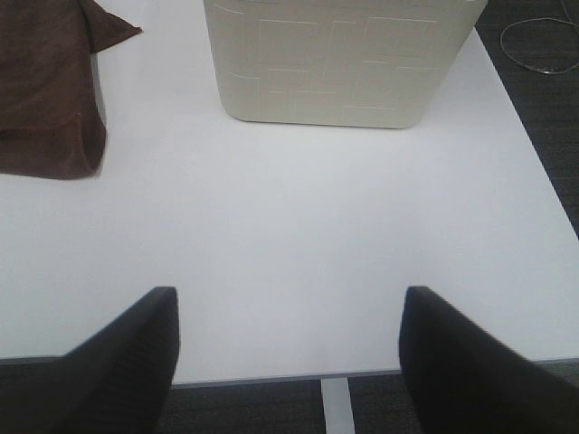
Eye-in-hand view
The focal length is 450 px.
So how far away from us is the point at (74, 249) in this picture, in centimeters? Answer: Around 38.5 cm.
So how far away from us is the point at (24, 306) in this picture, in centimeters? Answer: Around 35.6 cm.
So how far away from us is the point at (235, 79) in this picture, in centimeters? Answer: Around 41.6 cm.
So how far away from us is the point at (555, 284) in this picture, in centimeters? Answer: Around 40.2 cm.
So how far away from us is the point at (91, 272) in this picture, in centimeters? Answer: Around 37.5 cm.
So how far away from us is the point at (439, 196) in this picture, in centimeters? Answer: Around 44.3 cm.
